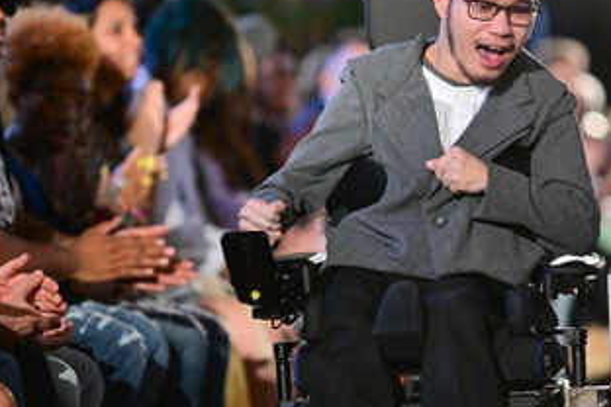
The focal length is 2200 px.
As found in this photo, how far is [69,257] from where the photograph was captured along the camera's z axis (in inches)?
180

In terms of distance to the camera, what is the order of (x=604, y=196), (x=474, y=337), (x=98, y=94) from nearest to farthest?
(x=474, y=337), (x=98, y=94), (x=604, y=196)

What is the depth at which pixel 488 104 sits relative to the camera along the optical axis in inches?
157

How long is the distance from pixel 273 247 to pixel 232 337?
1.74 metres

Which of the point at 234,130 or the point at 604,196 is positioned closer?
the point at 234,130

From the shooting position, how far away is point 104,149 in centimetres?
539

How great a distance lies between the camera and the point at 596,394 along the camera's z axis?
12.4ft

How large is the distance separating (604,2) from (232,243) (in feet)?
34.2

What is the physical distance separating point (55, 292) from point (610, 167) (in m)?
7.21

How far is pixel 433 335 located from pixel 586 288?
32cm

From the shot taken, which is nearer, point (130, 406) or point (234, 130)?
point (130, 406)

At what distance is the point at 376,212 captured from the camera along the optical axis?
3.97 m

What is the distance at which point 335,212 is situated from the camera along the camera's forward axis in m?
4.09

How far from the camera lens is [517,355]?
3702 millimetres

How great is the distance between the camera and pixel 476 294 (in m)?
3.76

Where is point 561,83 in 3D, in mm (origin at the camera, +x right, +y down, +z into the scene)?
(469, -221, 4042)

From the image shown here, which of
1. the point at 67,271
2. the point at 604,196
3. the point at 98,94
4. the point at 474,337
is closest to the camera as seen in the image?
the point at 474,337

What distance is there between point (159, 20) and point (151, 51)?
117 millimetres

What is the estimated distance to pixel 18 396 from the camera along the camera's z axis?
402 cm

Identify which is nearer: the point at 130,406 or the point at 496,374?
the point at 496,374

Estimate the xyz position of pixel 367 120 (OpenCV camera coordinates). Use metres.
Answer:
(0.11, -0.15, 4.05)

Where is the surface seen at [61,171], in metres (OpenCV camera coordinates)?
(-0.57, -0.08, 5.22)

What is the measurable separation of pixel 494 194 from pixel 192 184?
2.14 m
